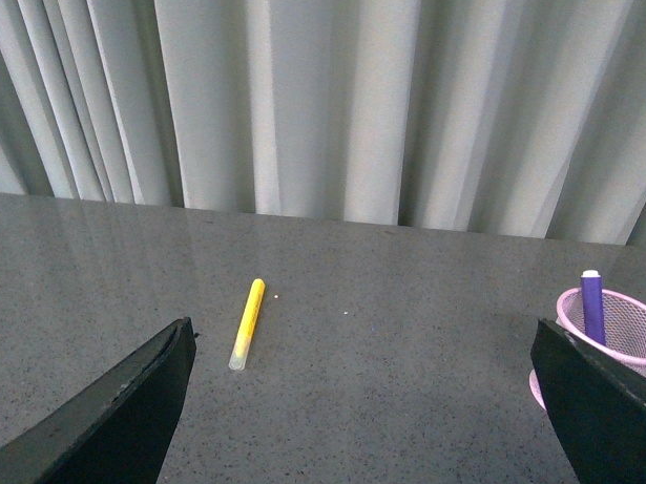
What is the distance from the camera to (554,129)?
56.6 centimetres

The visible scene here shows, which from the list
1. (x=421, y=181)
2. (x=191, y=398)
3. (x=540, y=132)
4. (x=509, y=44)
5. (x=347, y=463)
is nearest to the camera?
(x=347, y=463)

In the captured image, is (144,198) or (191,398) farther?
(144,198)

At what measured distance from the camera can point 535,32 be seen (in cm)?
54.4

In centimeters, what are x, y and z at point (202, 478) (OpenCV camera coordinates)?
(-9.1, 17.8, 31.1)

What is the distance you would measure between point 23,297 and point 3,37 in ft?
1.19

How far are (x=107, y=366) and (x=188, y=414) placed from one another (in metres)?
0.10

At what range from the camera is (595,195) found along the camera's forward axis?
63.6 cm

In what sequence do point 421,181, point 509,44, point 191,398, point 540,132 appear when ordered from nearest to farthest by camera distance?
point 191,398
point 509,44
point 540,132
point 421,181

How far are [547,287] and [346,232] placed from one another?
290 millimetres

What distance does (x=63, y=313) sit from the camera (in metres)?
0.47

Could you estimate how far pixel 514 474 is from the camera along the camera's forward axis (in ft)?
1.07

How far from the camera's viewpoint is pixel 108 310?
0.47m

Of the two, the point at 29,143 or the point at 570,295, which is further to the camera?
the point at 29,143

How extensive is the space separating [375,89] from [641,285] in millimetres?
449

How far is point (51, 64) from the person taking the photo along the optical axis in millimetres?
577

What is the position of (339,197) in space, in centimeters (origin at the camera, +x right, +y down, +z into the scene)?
(2.7, -7.2, 68.9)

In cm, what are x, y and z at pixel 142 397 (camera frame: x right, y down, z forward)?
(-3.3, 2.8, 7.5)

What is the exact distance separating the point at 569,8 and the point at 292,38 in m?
0.34

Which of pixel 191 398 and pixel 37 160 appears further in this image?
pixel 37 160

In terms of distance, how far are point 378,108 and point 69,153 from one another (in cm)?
48.4

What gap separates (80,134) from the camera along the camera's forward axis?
0.64 meters

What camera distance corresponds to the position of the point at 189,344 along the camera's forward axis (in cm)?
9.9
